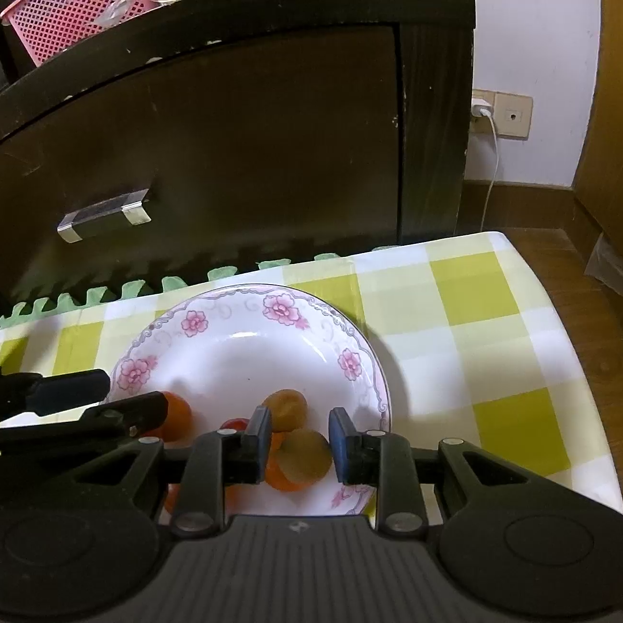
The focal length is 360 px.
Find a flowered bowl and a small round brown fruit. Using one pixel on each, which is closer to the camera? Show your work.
Flowered bowl: pixel (235, 344), depth ≈ 24.1 cm
Small round brown fruit: pixel (304, 457), depth ≈ 17.0 cm
Compare the depths: 17.0 < 24.1
Closer: small round brown fruit
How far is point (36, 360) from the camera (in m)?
0.283
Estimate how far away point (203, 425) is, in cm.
21.7
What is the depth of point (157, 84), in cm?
16.8
